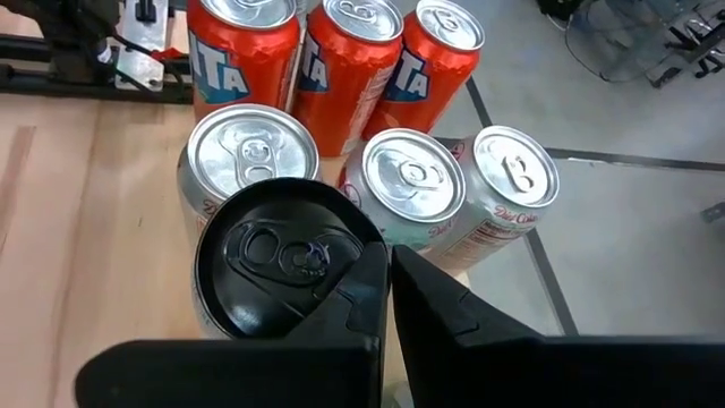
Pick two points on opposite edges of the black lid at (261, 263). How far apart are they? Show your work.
Real size: about 5.0 cm
Endpoints: (210, 315), (336, 189)
Size in the image = sqrt((336 - 210)^2 + (315 - 189)^2) = 178 px
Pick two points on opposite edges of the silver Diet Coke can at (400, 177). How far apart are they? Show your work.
Real size: about 5.7 cm
Endpoints: (369, 142), (447, 230)
Size in the image = sqrt((447 - 369)^2 + (230 - 142)^2) = 118 px
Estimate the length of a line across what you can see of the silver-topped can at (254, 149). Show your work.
Real size: about 6.0 cm
Endpoints: (179, 190), (301, 125)
Size in the image = sqrt((301 - 179)^2 + (190 - 125)^2) = 138 px
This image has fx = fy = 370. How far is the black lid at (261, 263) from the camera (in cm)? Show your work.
Distance from the camera = focal length * real size / size in the image = 370 * 5.0 / 178 = 10.4 cm
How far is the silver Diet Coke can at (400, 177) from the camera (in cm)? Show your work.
Distance from the camera = focal length * real size / size in the image = 370 * 5.7 / 118 = 17.9 cm
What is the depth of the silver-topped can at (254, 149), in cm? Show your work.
Distance from the camera = focal length * real size / size in the image = 370 * 6.0 / 138 = 16.1 cm
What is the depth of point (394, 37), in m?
0.229
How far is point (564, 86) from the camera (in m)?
2.444
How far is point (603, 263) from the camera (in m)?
1.732
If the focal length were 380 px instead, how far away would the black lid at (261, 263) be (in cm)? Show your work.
Distance from the camera = focal length * real size / size in the image = 380 * 5.0 / 178 = 10.7 cm
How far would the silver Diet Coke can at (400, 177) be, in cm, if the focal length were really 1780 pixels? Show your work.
Distance from the camera = focal length * real size / size in the image = 1780 * 5.7 / 118 = 86.0 cm
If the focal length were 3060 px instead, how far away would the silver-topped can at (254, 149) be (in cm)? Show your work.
Distance from the camera = focal length * real size / size in the image = 3060 * 6.0 / 138 = 133.0 cm
